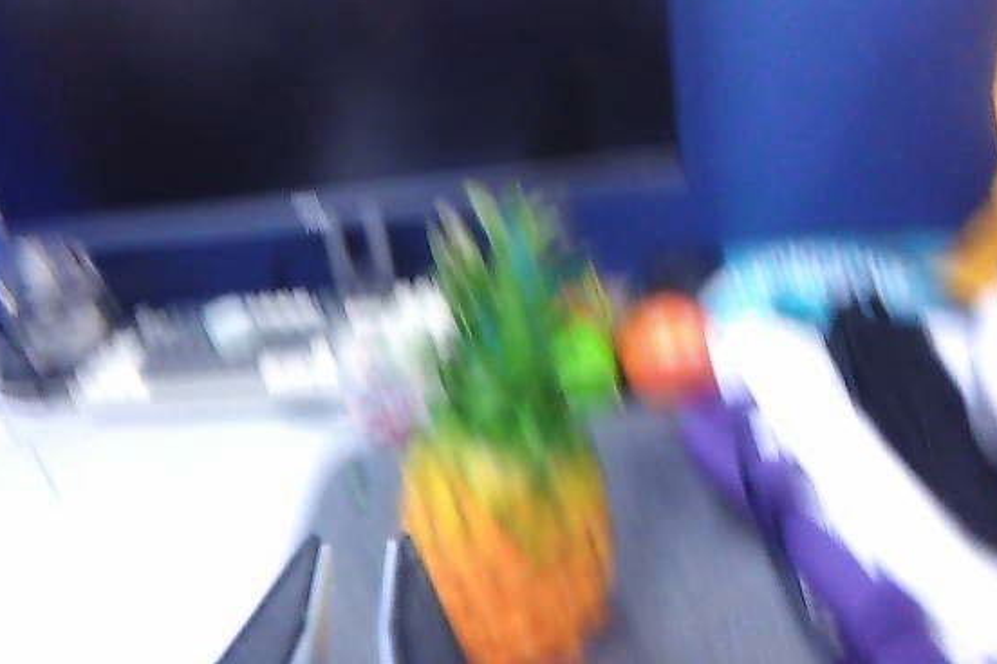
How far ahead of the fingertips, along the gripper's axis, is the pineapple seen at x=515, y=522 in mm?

173

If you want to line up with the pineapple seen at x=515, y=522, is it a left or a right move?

right

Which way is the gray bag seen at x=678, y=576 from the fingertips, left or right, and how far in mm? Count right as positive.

130

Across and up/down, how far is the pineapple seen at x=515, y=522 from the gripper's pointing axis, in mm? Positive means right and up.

(40, -210)

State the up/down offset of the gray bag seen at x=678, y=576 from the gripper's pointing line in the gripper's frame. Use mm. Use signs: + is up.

-293

